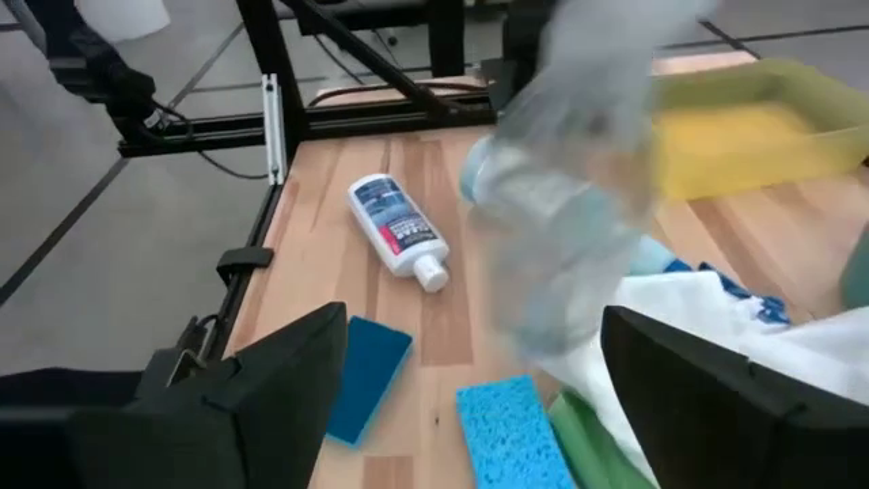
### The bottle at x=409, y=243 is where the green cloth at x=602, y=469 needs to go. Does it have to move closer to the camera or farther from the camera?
farther

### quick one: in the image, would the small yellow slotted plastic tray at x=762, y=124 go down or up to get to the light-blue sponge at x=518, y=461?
down

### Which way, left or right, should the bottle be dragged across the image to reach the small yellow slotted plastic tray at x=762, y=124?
right

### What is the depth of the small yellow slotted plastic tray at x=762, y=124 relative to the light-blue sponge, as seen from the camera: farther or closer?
farther

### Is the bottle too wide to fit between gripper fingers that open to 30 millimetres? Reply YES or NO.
YES

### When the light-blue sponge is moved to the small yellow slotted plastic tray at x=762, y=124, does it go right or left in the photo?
right

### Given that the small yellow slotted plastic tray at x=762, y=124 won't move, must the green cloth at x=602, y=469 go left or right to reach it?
right

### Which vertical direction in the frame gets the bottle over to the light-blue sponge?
down

